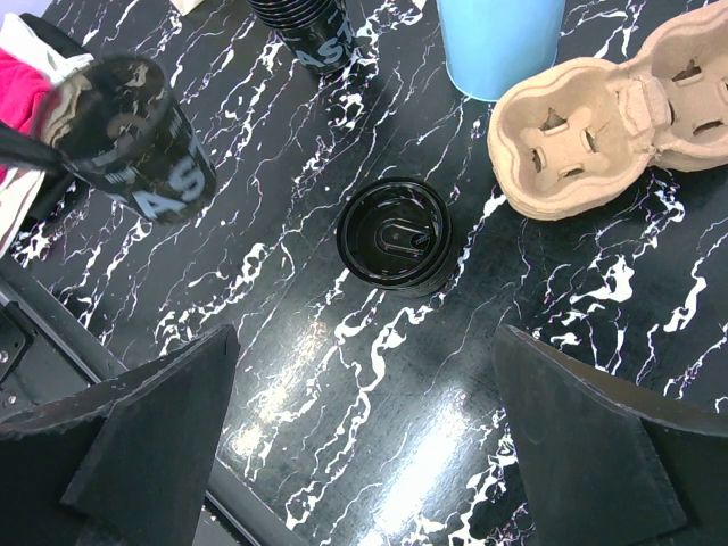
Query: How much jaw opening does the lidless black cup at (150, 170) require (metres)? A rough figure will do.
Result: 0.07 metres.
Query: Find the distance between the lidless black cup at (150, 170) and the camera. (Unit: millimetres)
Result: 264 millimetres.
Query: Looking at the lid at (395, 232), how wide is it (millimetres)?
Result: 89 millimetres.
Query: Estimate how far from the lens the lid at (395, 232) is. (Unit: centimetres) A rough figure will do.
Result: 36 centimetres.
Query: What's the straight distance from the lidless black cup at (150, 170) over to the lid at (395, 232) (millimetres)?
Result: 180 millimetres.
